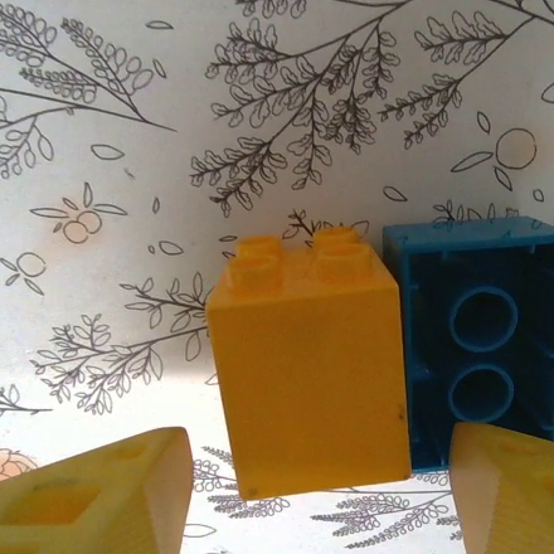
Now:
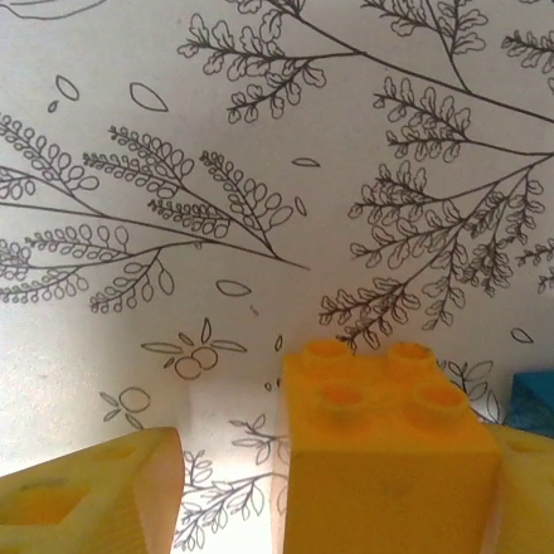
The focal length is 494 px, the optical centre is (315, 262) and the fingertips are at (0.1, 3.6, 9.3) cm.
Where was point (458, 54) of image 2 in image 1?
out of view
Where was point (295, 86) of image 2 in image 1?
out of view
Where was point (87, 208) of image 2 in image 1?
out of view
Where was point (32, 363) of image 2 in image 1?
out of view
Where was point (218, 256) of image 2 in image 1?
[89, 121]
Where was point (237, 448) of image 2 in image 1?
[130, 312]
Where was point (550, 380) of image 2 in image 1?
[412, 228]
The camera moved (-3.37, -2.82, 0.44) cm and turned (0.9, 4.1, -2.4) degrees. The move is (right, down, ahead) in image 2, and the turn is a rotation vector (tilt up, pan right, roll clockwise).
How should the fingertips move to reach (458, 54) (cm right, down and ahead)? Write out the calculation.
Match in image 1: out of view, so can't triangulate
Estimated depth ≈ 8.8 cm
Right of the camera = (x − centre x) × depth / focal length = (458 − 315) × 8.8 / 494 = 2.5 cm
Down from the camera = (y − centre y) × depth / focal length = (54 − 262) × 8.8 / 494 = -3.7 cm
From the fingertips = (right, down, depth) − fingertips = (2.5, -3.7, 8.8) − (0.1, 3.6, 9.3) = (2.4, -7.3, -0.5) cm
Would the fingertips close on that exact spot? no
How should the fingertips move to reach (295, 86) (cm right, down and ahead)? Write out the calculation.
Match in image 1: out of view, so can't triangulate
Estimated depth ≈ 8.6 cm
Right of the camera = (x − centre x) × depth / focal length = (295 − 315) × 8.6 / 494 = -0.3 cm
Down from the camera = (y − centre y) × depth / focal length = (86 − 262) × 8.6 / 494 = -3.1 cm
From the fingertips = (right, down, depth) − fingertips = (-0.3, -3.1, 8.6) − (0.1, 3.6, 9.3) = (-0.4, -6.7, -0.7) cm
Would the fingertips close on that exact spot? no
